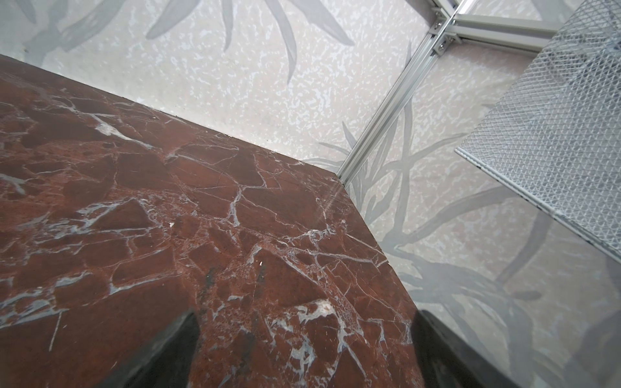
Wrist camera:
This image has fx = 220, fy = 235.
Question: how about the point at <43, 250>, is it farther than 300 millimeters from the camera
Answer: no

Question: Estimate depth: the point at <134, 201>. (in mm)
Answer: around 227 millimeters

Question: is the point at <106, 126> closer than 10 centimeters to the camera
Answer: no

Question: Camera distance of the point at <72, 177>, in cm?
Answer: around 21.2 centimeters

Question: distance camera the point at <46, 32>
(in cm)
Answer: around 31.2 centimeters

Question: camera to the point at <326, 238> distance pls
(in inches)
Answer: around 13.6 inches

